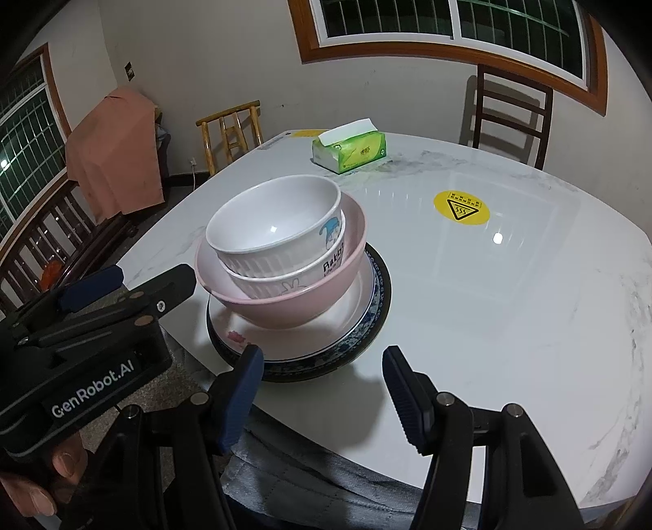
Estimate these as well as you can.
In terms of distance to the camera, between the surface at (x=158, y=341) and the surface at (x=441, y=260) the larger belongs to the surface at (x=441, y=260).
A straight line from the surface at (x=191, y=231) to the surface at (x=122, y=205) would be 185.6 centimetres long.
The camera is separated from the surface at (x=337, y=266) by 19.4 centimetres.
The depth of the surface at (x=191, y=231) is 43.1 centimetres.
